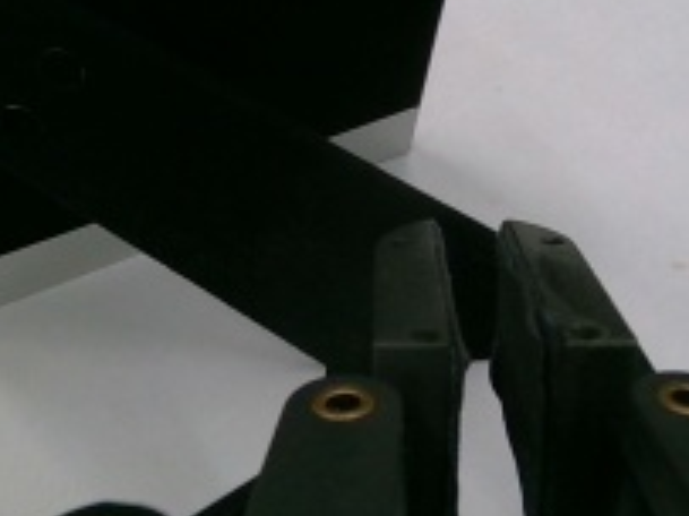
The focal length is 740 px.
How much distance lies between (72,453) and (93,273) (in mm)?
55

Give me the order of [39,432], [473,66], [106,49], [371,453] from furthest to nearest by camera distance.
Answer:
[473,66] → [39,432] → [106,49] → [371,453]

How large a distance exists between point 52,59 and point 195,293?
0.094 metres

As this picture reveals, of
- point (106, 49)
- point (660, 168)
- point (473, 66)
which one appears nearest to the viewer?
point (106, 49)

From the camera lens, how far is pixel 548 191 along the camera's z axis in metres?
0.240

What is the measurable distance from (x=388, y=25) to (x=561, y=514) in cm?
14.8

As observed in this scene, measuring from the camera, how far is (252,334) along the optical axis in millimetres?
217

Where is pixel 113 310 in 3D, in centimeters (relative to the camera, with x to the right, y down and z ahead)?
(-6.7, 1.5, 22.3)

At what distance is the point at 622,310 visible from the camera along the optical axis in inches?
8.47

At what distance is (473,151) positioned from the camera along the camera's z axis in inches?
9.87

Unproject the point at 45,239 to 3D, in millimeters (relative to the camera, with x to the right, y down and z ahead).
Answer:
(-81, -5, 209)

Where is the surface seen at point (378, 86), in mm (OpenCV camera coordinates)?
(10, -51, 215)

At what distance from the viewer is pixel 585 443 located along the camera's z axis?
3.02 inches

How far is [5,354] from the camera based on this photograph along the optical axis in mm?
217

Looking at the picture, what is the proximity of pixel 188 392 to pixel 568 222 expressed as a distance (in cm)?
12.7

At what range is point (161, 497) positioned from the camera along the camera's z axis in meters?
0.192

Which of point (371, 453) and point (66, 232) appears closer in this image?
point (371, 453)

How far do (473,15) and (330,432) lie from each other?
25.4cm

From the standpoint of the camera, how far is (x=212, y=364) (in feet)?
0.695

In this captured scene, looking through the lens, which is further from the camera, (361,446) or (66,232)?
(66,232)

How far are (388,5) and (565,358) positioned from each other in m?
0.139

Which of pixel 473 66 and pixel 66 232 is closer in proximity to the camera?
pixel 66 232

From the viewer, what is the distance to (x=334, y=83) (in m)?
0.206
